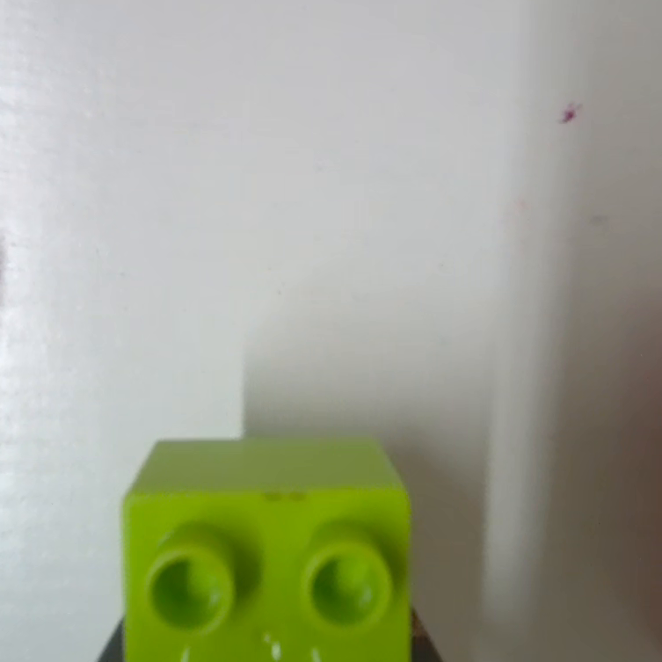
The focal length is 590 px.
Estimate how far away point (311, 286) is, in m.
0.097
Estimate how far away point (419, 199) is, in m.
0.096
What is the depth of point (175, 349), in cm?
9.8
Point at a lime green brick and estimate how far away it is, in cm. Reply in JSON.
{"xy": [265, 528], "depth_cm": 6.8}
